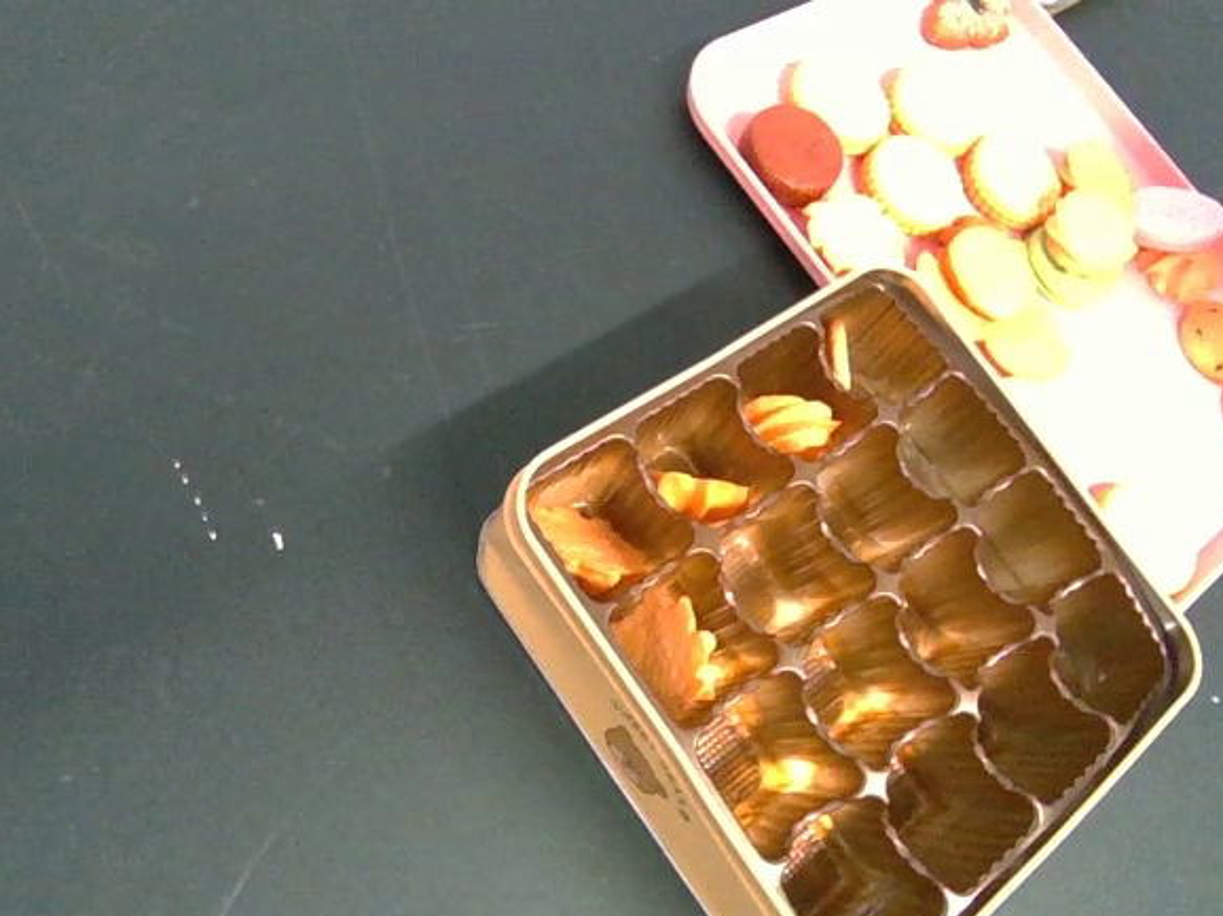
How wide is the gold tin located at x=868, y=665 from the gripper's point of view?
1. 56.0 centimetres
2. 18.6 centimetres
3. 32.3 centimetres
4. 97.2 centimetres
2
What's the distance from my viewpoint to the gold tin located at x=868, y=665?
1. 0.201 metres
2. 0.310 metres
2
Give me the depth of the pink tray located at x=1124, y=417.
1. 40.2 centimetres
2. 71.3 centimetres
1
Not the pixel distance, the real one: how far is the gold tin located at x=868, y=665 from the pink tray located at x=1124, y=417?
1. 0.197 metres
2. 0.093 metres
1
